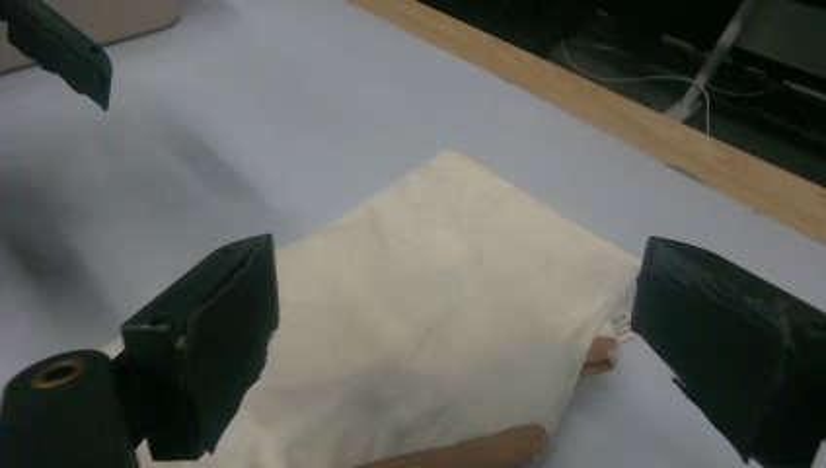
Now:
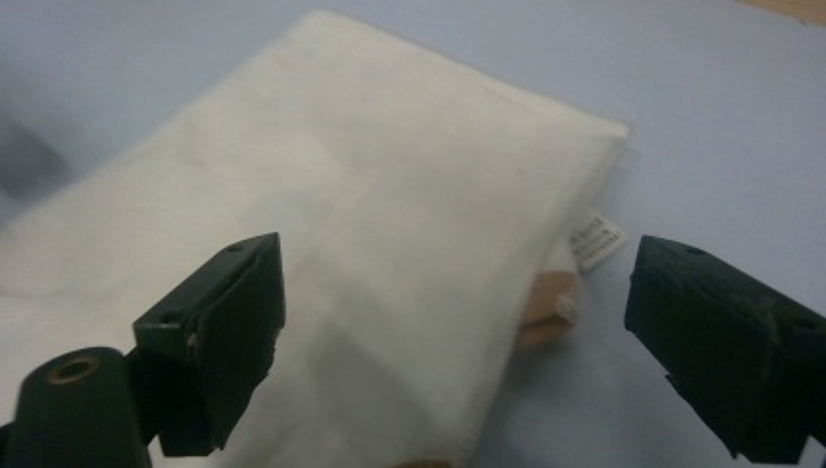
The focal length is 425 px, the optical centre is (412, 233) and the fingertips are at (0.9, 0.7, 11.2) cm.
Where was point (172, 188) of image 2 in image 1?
[365, 251]
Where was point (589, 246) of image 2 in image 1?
[619, 329]
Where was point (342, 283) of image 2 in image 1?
[476, 327]
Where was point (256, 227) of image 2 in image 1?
[419, 286]
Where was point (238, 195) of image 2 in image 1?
[407, 263]
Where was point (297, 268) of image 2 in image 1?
[446, 314]
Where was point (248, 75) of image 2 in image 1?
[406, 184]
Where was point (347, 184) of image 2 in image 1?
[475, 267]
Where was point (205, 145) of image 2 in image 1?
[383, 227]
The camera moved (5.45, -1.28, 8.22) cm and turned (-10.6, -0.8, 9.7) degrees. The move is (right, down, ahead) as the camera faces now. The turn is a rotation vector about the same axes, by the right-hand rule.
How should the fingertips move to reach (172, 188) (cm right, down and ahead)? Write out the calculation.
Match in image 1: (365, 251)
Lens distortion: small
With the camera's turn undone = (365, 251) rotated by (10.6, 0.8, -9.7) degrees = (368, 180)
Parallax in x = 368 − 172 = 196 px
Pixels from centre = 368 − 412 = -44 px
Depth = (focal length × move right − pixels from centre × move ahead) ÷ parallax = (425 × 5.45 − (-44) × 8.22) ÷ 196 = (2316.25 − (-361.68)) ÷ 196 = 2677.93 ÷ 196 = 13.7 cm
Right of the camera = (x − centre x) × depth ÷ focal length = (172 − 412) × 13.7 ÷ 425 = -7.7 cm
Down from the camera = (y − centre y) × depth ÷ focal length = (188 − 233) × 13.7 ÷ 425 = -1.5 cm
From the fingertips = (right, down, depth) − fingertips = (-7.7, -1.5, 13.7) − (0.9, 0.7, 11.2) = (-8.6, -2.2, 2.5) cm
Would closing now pinch that exact spot? no
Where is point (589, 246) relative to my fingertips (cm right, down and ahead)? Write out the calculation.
Match in image 1: (619, 329)
Lens distortion: small
With the camera's turn undone = (619, 329) rotated by (10.6, 0.8, -9.7) degrees = (629, 213)
Parallax in x = 629 − 589 = 40 px
Pixels from centre = 629 − 412 = 217 px
Depth = (focal length × move right − pixels from centre × move ahead) ÷ parallax = (425 × 5.45 − 217 × 8.22) ÷ 40 = (2316.25 − 1783.74) ÷ 40 = 532.51 ÷ 40 = 13.3 cm
Right of the camera = (x − centre x) × depth ÷ focal length = (589 − 412) × 13.3 ÷ 425 = 5.5 cm
Down from the camera = (y − centre y) × depth ÷ focal length = (246 − 233) × 13.3 ÷ 425 = 0.4 cm
From the fingertips = (right, down, depth) − fingertips = (5.5, 0.4, 13.3) − (0.9, 0.7, 11.2) = (4.6, -0.3, 2.1) cm
Would closing now pinch that exact spot? no
